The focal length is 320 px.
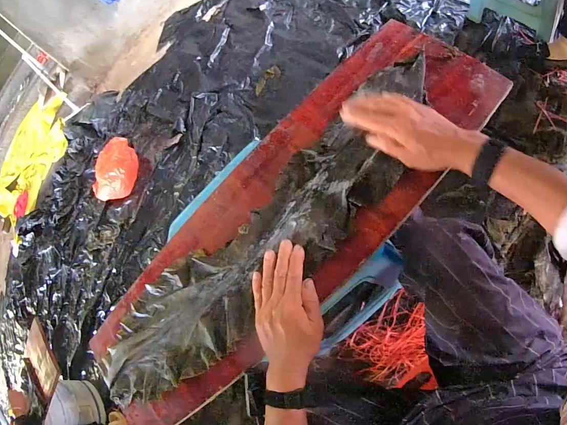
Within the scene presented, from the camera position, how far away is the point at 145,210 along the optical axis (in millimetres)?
1154

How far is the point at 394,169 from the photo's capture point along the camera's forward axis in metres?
0.398

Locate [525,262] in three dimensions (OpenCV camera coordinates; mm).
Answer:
(621, 151, 639)

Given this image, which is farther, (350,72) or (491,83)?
(350,72)

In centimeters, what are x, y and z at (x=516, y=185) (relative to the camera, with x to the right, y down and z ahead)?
(24.2, -2.3, 26.5)

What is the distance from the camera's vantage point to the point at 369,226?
396mm

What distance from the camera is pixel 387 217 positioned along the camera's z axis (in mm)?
392

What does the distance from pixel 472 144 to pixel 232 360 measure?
1.384 feet

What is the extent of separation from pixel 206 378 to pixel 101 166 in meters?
1.088

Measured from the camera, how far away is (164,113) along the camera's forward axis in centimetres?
128.1

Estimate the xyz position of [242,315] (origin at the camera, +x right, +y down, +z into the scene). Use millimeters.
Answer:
(-59, 145, 425)

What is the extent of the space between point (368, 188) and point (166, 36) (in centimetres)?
168.9

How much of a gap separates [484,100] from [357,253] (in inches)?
11.47

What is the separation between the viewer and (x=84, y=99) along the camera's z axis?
5.322 feet

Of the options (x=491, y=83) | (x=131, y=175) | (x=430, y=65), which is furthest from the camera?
(x=131, y=175)

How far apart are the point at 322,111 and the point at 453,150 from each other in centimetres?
21.9

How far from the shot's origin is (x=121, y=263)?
1141 millimetres

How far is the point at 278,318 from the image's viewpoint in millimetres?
373

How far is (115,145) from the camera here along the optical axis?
1.203 m

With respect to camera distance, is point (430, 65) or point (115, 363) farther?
point (115, 363)

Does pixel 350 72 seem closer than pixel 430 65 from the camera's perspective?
No

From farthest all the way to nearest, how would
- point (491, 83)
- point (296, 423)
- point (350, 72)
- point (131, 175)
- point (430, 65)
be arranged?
point (131, 175), point (350, 72), point (430, 65), point (491, 83), point (296, 423)

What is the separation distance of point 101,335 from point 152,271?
0.660 ft
